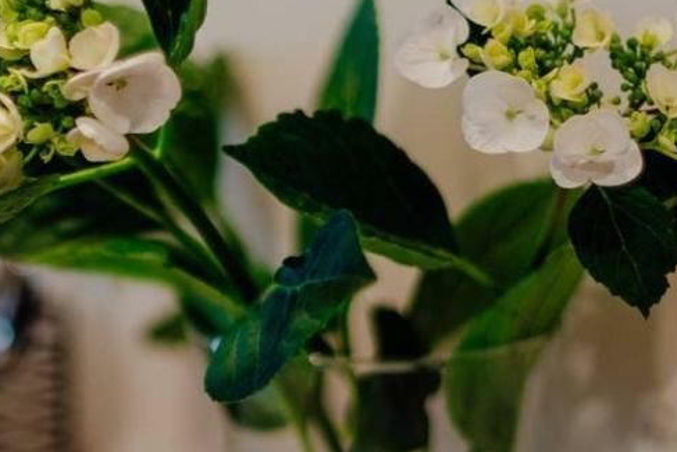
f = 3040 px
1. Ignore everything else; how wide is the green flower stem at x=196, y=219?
0.6 cm
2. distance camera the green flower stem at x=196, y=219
102.6 cm
